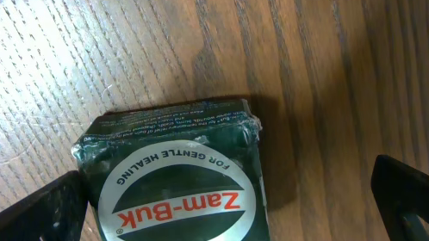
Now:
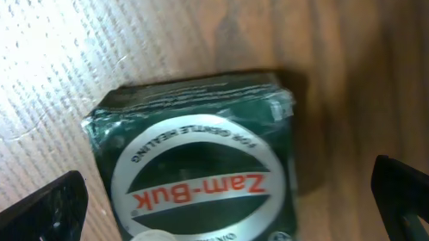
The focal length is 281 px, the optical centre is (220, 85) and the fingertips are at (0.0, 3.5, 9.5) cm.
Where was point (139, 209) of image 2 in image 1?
[123, 227]
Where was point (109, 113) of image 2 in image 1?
[97, 140]
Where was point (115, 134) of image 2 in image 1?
[102, 160]
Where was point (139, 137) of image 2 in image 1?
[123, 161]
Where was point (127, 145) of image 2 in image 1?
[113, 168]
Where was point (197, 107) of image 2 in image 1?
[177, 133]
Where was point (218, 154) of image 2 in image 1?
[196, 175]
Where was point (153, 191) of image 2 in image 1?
[137, 210]
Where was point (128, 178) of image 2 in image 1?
[114, 199]
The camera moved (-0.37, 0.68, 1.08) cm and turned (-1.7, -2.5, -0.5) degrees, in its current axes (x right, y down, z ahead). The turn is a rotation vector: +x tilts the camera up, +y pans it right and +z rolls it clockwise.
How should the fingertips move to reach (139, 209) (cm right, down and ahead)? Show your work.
Same point in image 1: (123, 227)
Lens distortion: small
With the camera's turn undone = (123, 227) rotated by (1.7, 2.5, 0.5) degrees = (137, 214)
Shift in y = 214 - 209 = 5 px, too small to triangulate
Depth: about 9.4 cm
Right of the camera = (x - centre x) * depth / focal length = (139 - 220) * 9.4 / 281 = -2.7 cm
Down from the camera = (y - centre y) * depth / focal length = (209 - 85) * 9.4 / 281 = 4.1 cm
Offset = (right, down, depth) - fingertips = (-2.7, 4.1, 9.4) - (0.0, 3.5, 9.5) = (-2.7, 0.6, -0.1) cm
Between the fingers? maybe
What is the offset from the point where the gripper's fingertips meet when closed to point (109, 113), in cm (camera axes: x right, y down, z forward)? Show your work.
Same point in image 1: (97, 140)
Lens distortion: small
With the camera's turn undone = (97, 140) rotated by (1.7, 2.5, 0.5) degrees = (112, 129)
Shift in y = 129 - 113 = 16 px
Pixels from centre = 129 - 85 = 44 px
Depth = (focal length * move down - pixels from centre * move ahead) / shift = (281 * 0.68 - 44 * 1.08) / 16 = (191.08 - 47.52) / 16 = 143.56 / 16 = 9.0 cm
Right of the camera = (x - centre x) * depth / focal length = (109 - 220) * 9.0 / 281 = -3.6 cm
Down from the camera = (y - centre y) * depth / focal length = (113 - 85) * 9.0 / 281 = 0.9 cm
Offset = (right, down, depth) - fingertips = (-3.6, 0.9, 9.0) - (0.0, 3.5, 9.5) = (-3.6, -2.6, -0.5) cm
Between the fingers? no
